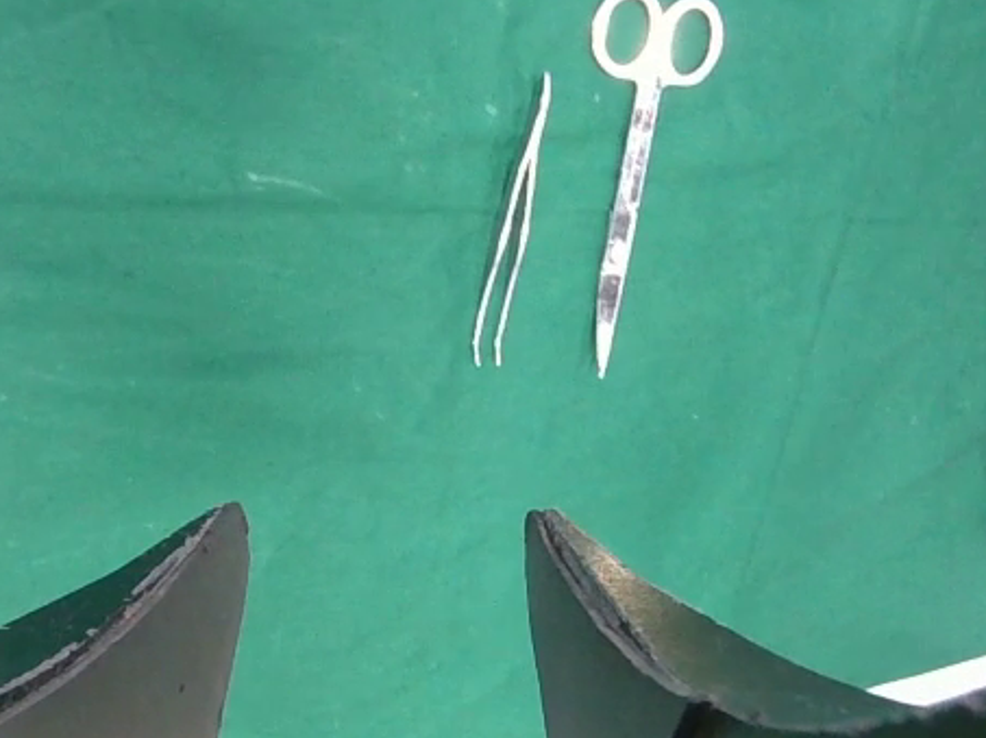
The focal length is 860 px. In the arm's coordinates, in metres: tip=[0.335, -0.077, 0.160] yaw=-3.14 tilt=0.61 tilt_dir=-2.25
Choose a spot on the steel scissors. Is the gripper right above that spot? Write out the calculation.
Steel scissors: pixel (651, 68)
Where the gripper would land: (225, 307)
Offset right in the picture: about 0.151 m
Offset up in the picture: about 0.069 m
Picture right, in the arm's axes = (cos(yaw), sin(yaw)) = (cos(-3.14), sin(-3.14)) = (-1.000, -0.002)
Picture up, in the arm's axes = (-sin(yaw), cos(yaw)) = (0.002, -1.000)
Move = offset right * picture right + offset up * picture up = 0.151 * (-1.000, -0.002) + 0.069 * (0.002, -1.000) = (-0.151, -0.069) m
Goal = tip + move = (0.335, -0.077) + (-0.151, -0.069) = (0.184, -0.146) m
Distance to move = sqrt((-0.151)^2 + (-0.069)^2) = 0.166 m
Lined up (within 0.02 m)? 0.166 >= 0.02, so no
